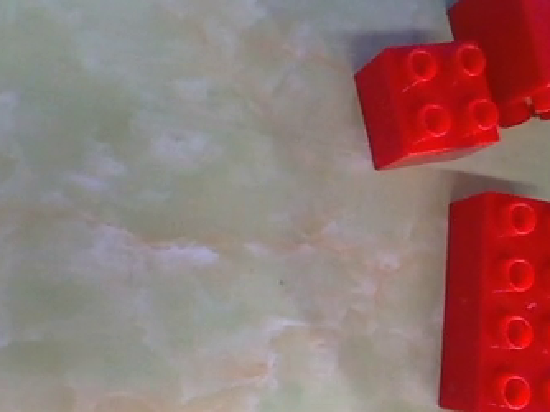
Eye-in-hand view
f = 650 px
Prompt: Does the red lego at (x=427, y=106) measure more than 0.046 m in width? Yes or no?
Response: no

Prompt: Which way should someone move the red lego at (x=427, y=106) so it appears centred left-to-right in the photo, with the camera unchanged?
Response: left

